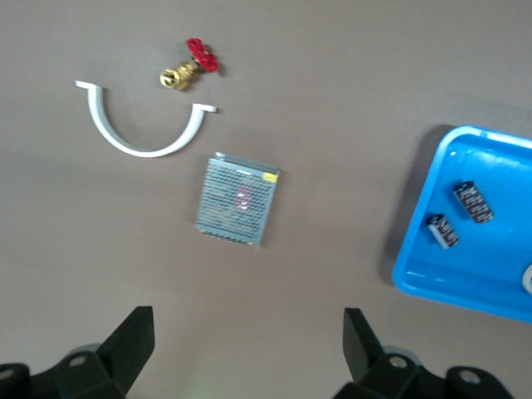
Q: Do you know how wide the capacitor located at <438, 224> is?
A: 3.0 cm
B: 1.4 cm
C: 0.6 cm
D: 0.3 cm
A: A
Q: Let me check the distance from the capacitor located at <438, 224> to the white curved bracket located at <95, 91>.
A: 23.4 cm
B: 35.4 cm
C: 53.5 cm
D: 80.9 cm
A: C
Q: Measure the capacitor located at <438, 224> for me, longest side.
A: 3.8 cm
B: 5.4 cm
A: B
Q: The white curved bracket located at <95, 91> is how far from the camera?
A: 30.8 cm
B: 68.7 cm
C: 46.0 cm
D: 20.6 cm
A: C
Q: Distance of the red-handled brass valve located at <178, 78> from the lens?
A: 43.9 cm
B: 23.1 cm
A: A
